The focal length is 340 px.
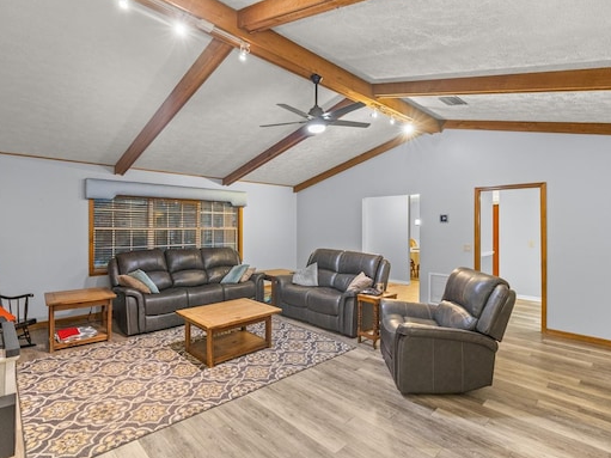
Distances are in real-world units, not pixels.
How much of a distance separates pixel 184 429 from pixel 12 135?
13.2 ft

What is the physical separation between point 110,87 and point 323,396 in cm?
363

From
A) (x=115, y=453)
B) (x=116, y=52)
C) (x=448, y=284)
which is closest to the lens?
(x=115, y=453)

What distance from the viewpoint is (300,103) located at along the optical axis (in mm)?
4507

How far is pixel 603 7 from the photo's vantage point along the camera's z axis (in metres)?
1.84

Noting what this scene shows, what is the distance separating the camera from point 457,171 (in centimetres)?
548

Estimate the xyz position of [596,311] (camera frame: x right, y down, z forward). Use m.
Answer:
(3.55, 1.00, 4.25)

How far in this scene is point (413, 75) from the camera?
3467 millimetres

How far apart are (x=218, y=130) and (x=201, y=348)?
115 inches

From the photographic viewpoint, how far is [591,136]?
4.25m

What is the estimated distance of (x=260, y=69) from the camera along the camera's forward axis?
3570mm

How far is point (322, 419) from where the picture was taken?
255 centimetres

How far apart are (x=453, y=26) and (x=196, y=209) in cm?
526

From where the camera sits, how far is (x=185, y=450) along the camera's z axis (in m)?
2.18

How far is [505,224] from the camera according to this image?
6.77 meters

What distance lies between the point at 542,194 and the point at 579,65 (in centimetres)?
241

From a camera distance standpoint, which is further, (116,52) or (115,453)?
(116,52)

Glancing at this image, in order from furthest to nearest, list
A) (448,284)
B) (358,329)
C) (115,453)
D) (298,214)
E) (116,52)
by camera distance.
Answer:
(298,214)
(358,329)
(448,284)
(116,52)
(115,453)

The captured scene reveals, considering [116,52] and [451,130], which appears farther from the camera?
[451,130]

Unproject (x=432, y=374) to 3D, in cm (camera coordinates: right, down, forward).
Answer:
(104, 120, 284)

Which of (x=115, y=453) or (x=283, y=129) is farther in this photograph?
(x=283, y=129)

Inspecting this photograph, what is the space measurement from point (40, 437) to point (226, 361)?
1584 mm

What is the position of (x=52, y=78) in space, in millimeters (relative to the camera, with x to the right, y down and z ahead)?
(-2414, -1434, 3130)
